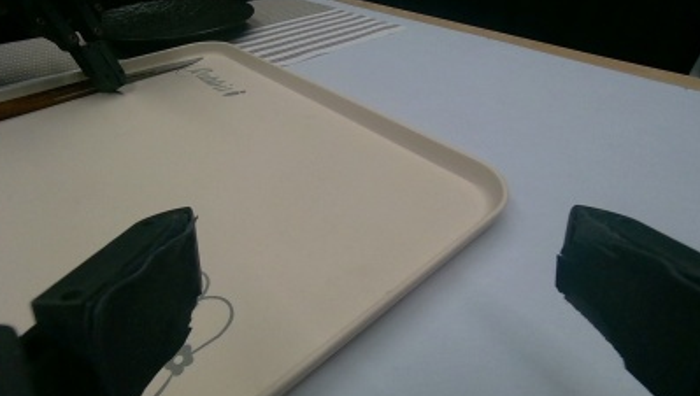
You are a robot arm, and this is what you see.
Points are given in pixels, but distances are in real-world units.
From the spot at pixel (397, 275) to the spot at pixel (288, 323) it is 0.054 m.
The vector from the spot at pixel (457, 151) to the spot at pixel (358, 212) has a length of 0.075 m.
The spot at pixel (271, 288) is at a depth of 0.174 m.
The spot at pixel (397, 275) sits 0.179 m from the camera.
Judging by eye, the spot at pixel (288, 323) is 0.160 m from the camera.
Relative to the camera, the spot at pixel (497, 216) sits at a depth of 0.199 m.
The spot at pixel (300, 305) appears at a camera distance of 0.167 m.
